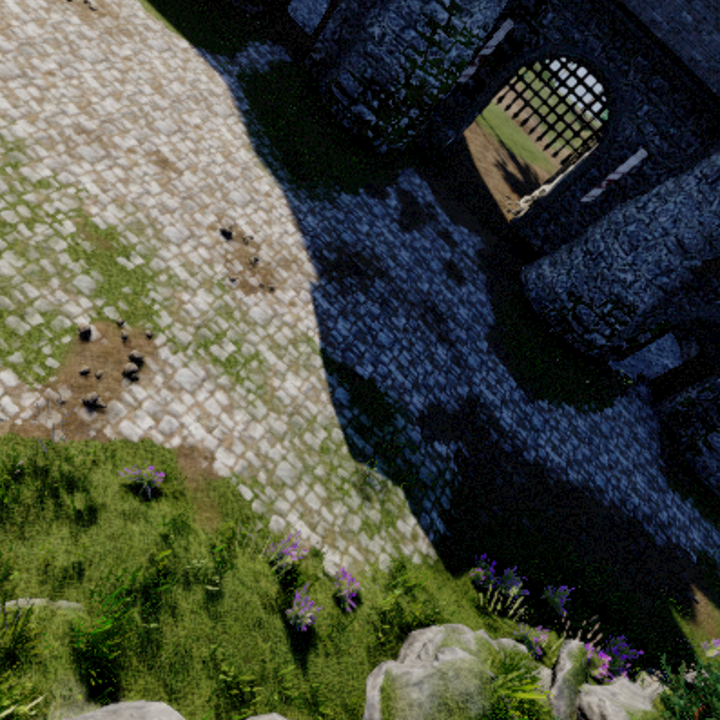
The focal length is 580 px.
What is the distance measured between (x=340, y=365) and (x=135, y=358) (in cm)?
516

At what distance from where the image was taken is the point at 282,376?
13.1 meters

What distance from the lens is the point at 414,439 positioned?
1458cm

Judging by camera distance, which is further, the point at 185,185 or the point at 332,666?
the point at 185,185

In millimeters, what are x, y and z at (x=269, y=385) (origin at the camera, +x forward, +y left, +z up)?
(12700, 2031, -545)

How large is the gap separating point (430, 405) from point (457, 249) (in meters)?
8.53

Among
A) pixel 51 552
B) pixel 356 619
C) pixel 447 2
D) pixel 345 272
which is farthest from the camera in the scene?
pixel 447 2

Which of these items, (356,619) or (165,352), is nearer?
(356,619)

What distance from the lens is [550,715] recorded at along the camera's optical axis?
10494 mm

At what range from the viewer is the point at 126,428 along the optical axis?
33.4 ft

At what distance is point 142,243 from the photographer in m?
12.6

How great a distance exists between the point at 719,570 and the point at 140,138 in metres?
22.7

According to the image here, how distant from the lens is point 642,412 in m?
23.8

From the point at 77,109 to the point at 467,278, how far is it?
13687 mm

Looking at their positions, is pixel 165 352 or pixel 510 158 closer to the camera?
pixel 165 352

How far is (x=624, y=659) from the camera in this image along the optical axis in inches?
556

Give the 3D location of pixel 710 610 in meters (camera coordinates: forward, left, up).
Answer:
(19.09, -10.71, -7.68)

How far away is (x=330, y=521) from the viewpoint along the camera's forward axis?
1181 cm

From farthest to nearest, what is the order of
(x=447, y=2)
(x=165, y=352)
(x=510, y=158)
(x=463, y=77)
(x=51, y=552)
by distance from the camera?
(x=510, y=158) → (x=463, y=77) → (x=447, y=2) → (x=165, y=352) → (x=51, y=552)

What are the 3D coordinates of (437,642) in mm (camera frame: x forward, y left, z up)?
(9857, -1245, -4640)

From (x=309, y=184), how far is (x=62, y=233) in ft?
29.2

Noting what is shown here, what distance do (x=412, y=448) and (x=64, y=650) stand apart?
874 cm

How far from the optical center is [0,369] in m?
9.39
